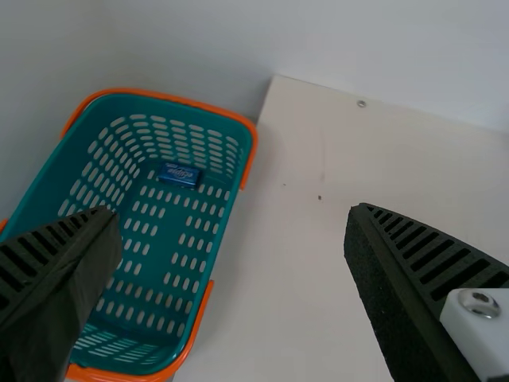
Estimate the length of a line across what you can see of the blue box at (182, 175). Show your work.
Real size ≈ 8.0 cm
Endpoints: (160, 171), (198, 179)
Size in pixels = √((198 - 160)² + (179 - 171)²) = 39 px
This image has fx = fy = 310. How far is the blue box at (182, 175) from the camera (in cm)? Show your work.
Distance from the camera = focal length · real size / size in pixels = 310 · 8.0 / 39 = 63.6 cm
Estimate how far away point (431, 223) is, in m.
0.477
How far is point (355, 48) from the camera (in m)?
0.498
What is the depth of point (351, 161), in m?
0.515
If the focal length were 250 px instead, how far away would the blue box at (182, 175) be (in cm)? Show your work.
Distance from the camera = focal length · real size / size in pixels = 250 · 8.0 / 39 = 51.3 cm
